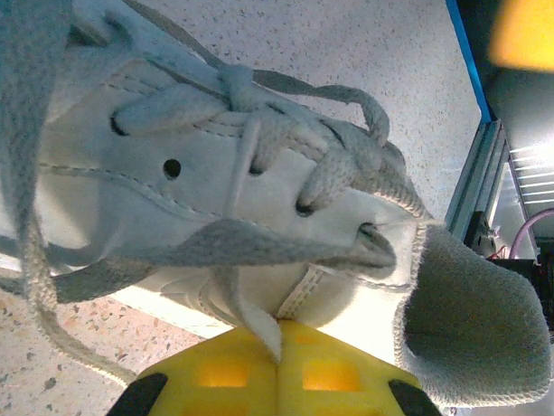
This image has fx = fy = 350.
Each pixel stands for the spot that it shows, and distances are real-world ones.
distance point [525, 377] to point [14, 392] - 17 cm.
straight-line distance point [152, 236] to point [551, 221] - 74 cm.
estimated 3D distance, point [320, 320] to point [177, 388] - 4 cm.
